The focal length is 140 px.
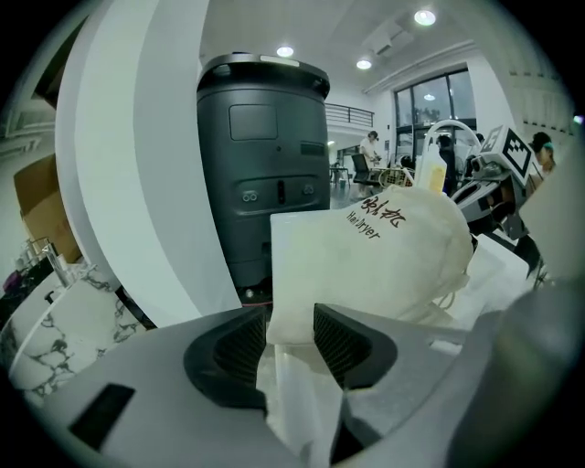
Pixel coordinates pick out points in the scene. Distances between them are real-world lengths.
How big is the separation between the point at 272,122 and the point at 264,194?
0.252 m

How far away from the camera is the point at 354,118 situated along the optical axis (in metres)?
4.113

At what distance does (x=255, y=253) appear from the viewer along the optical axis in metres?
0.545

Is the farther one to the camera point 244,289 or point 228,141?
point 244,289

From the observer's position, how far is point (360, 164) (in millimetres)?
2298

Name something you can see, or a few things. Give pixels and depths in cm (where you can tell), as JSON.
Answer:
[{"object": "dark grey machine", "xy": [264, 164], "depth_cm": 43.1}, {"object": "bag", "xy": [384, 257]}]

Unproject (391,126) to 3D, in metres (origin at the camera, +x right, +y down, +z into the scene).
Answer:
(3.657, -4.010, 3.561)

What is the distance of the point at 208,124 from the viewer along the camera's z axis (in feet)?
1.082

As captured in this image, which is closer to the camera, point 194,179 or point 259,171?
point 194,179

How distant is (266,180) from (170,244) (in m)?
0.353

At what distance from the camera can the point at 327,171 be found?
21.90 inches

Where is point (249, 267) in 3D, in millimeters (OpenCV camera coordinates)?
(-178, 131, 561)

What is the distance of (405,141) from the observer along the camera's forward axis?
344.6 centimetres

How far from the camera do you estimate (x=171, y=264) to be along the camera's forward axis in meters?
0.197

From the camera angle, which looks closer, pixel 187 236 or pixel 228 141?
pixel 187 236

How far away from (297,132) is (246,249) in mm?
484

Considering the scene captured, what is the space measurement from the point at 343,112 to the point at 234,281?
6391 millimetres

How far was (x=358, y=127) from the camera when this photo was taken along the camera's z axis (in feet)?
14.020
